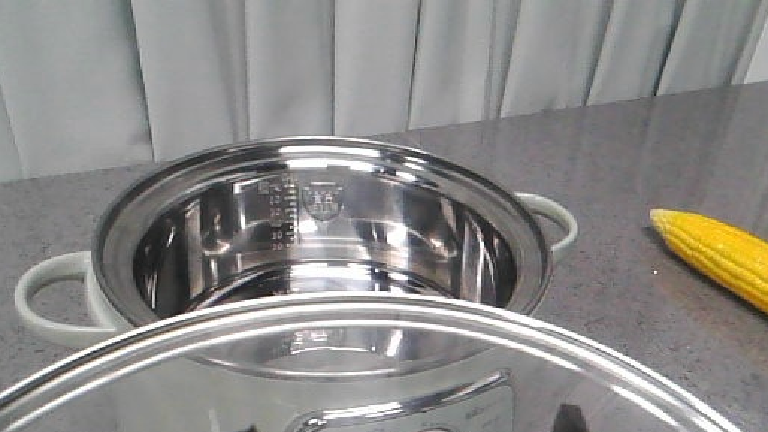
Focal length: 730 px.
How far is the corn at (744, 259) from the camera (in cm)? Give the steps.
Actual span ≈ 4.7 cm
Opposite edges: (728, 289), (756, 238)
Span in the image = √((756 − 728)² + (289 − 238)²) = 58 px
Depth = focal length × actual span ÷ span in the image = 730 × 4.7 ÷ 58 = 59.2 cm
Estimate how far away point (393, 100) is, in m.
0.818
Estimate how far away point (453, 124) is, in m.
0.873
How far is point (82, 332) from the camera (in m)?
0.331
